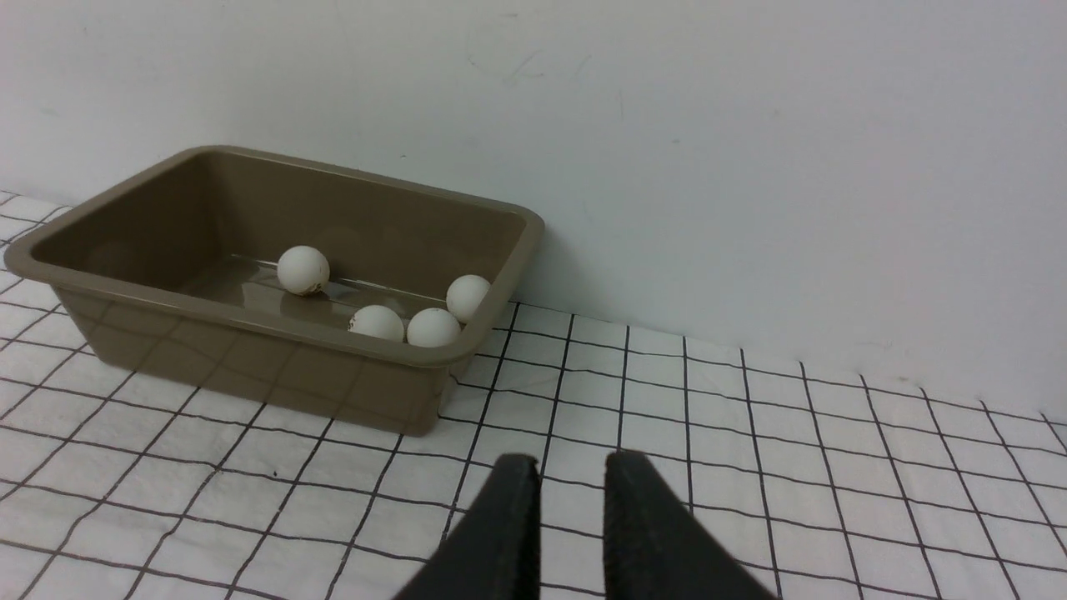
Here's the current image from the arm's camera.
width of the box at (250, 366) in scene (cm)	31.0
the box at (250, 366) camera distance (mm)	487
